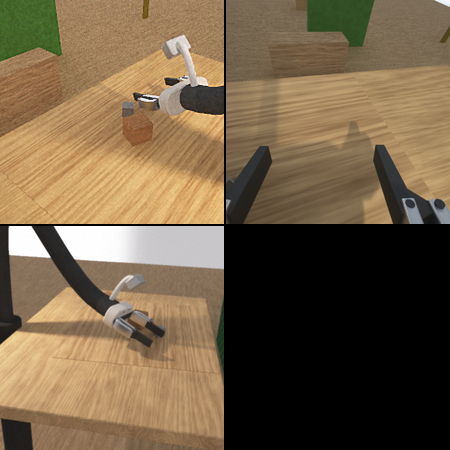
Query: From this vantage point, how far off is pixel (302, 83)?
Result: 22.7 cm.
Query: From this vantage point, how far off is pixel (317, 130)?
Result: 17.6 cm.
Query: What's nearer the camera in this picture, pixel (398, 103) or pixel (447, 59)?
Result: Pixel (398, 103).
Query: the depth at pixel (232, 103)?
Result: 18.5 cm.
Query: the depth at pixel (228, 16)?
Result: 214.0 cm.
